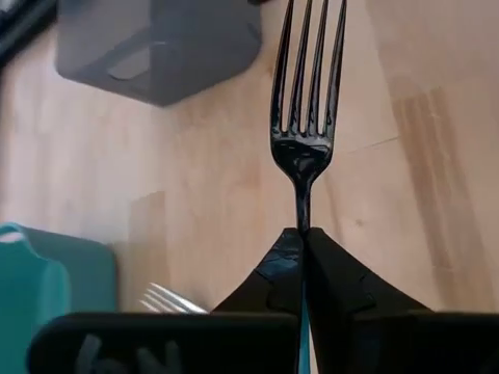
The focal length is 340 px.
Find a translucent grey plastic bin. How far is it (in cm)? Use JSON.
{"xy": [152, 50], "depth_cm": 21.7}
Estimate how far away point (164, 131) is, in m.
0.297
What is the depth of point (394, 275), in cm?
18.0
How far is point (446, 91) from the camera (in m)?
0.179
